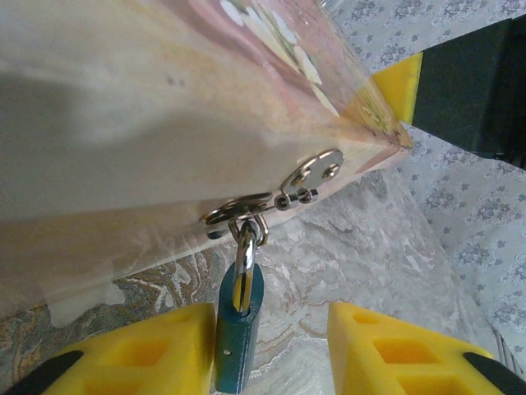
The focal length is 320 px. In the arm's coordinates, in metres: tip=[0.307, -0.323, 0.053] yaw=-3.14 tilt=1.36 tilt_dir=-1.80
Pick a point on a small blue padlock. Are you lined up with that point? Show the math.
Small blue padlock: pixel (242, 290)
Spot straight below the gripper: (190, 353)
Offset right in the picture ≈ -0.018 m (measured in the arm's xy plane; from this camera angle, the point appears right of the landing spot)
Offset up in the picture ≈ -0.001 m
Picture right, in the arm's axes = (cos(yaw), sin(yaw)) = (cos(-3.14), sin(-3.14)) = (-1.000, -0.002)
Picture up, in the arm's axes = (-sin(yaw), cos(yaw)) = (0.002, -1.000)
Move = offset right × picture right + offset up × picture up = -0.018 × (-1.000, -0.002) + (-0.001) × (0.002, -1.000) = (0.018, 0.001) m
Target = tip + move = (0.307, -0.323) + (0.018, 0.001) = (0.325, -0.322) m
Distance to move = √(0.018² + 0.001²) = 0.018 m
Lined up (within 0.02 m)? 0.018 < 0.02, so yes
